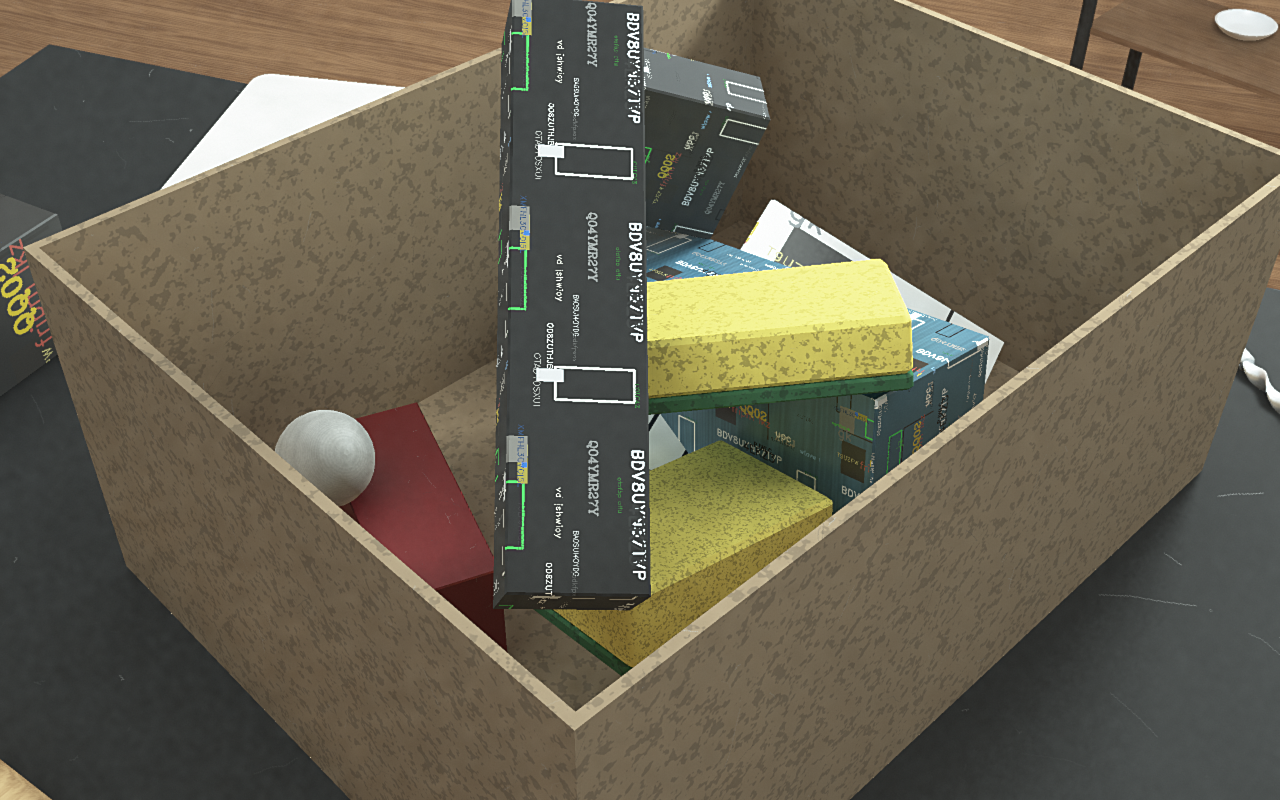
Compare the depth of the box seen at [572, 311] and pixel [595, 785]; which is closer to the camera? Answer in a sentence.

Between pixel [595, 785] and the box seen at [572, 311], the nearer to the camera turns out to be pixel [595, 785].

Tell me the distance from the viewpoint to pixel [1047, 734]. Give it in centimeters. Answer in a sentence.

The z-distance from the camera to pixel [1047, 734] is 57.8 centimeters.

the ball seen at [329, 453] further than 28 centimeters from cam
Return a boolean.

true

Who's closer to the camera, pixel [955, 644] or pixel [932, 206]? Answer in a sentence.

In the depth comparison of pixel [955, 644] and pixel [932, 206], the closer one is pixel [955, 644].

